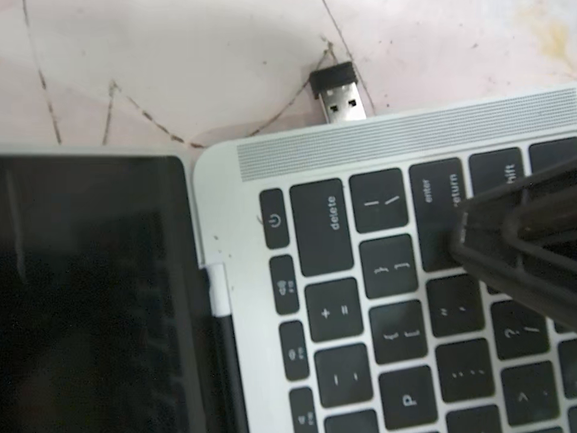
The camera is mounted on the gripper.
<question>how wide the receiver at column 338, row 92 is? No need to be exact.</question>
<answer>Around 14 mm, I'd say.</answer>
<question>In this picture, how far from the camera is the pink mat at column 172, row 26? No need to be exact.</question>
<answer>About 135 mm.</answer>
